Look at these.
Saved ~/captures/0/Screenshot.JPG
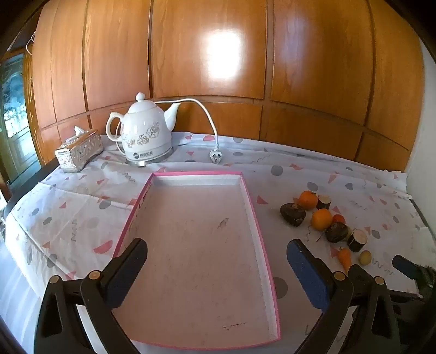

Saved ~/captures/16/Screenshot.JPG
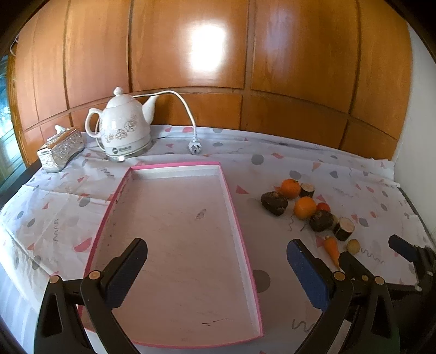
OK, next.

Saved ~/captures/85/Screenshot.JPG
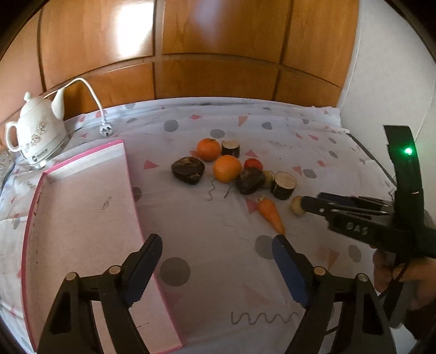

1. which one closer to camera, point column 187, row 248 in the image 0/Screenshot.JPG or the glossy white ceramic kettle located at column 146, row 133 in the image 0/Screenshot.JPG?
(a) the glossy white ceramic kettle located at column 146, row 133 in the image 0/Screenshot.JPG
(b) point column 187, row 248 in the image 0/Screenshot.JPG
b
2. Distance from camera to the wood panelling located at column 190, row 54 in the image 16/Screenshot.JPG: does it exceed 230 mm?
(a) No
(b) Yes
b
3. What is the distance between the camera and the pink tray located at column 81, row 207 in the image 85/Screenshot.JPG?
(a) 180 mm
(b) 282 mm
a
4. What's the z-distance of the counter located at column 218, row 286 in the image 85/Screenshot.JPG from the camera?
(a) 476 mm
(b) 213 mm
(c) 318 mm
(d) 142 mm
d
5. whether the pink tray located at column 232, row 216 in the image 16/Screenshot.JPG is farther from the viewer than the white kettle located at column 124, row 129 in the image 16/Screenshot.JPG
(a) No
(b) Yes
a
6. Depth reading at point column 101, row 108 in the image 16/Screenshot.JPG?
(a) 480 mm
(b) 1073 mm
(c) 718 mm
a
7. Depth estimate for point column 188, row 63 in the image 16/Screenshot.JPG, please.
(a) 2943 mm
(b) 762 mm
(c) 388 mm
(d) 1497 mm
c
